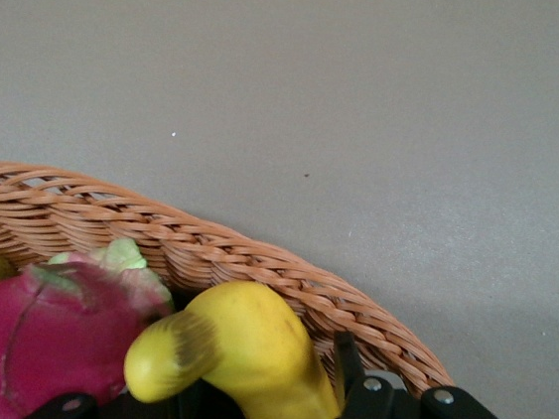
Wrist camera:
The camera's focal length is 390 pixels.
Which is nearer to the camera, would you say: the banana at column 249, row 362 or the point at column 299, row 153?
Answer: banana at column 249, row 362
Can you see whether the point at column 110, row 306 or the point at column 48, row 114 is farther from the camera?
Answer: point at column 48, row 114
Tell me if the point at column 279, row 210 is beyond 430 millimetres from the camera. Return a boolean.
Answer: False
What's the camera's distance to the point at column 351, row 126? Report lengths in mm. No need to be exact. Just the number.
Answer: 239
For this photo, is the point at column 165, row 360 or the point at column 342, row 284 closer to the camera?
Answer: point at column 165, row 360
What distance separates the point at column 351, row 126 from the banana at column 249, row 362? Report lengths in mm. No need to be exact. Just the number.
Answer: 166
